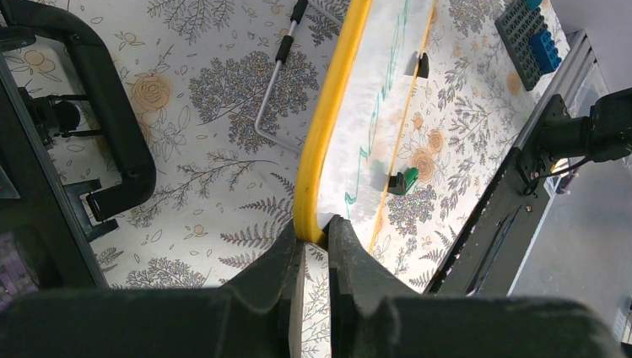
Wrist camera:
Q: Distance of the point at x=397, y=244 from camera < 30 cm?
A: No.
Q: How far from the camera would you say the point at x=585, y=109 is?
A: 70.6 cm.
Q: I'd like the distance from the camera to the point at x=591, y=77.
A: 73.3 cm.
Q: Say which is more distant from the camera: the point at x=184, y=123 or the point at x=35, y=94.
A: The point at x=184, y=123.
